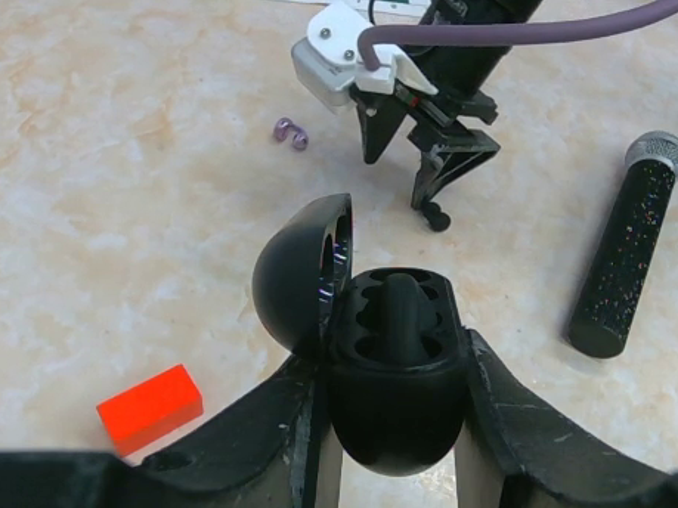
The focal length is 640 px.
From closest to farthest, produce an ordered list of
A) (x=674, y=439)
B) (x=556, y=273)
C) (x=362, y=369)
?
(x=362, y=369) → (x=674, y=439) → (x=556, y=273)

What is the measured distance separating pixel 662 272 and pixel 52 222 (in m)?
0.455

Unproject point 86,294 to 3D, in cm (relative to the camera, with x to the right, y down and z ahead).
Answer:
(-16.0, 2.6, 42.1)

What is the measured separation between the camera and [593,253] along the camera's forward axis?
49.2 cm

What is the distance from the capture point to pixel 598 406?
1.345 feet

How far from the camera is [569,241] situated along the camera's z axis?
0.497m

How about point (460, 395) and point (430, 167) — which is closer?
point (460, 395)

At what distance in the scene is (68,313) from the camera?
411mm

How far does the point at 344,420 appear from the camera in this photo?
4.10 inches

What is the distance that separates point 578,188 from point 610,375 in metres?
0.180

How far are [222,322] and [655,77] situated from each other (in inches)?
20.85

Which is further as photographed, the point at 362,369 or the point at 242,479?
the point at 362,369

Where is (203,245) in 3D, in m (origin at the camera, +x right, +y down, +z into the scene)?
(-0.093, -0.006, 0.454)

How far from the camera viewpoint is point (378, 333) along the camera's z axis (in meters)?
0.109

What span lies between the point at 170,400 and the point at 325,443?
0.909 feet

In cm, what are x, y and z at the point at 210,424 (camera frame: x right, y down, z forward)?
(-1.8, 2.4, 9.0)

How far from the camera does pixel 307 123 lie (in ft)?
1.779

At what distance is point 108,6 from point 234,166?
0.229 metres

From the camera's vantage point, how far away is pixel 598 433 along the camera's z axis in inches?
15.66

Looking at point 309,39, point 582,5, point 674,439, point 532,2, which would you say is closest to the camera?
point 309,39

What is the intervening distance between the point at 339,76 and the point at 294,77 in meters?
0.244

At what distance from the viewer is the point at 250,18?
622 mm

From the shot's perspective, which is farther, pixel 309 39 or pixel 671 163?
pixel 671 163
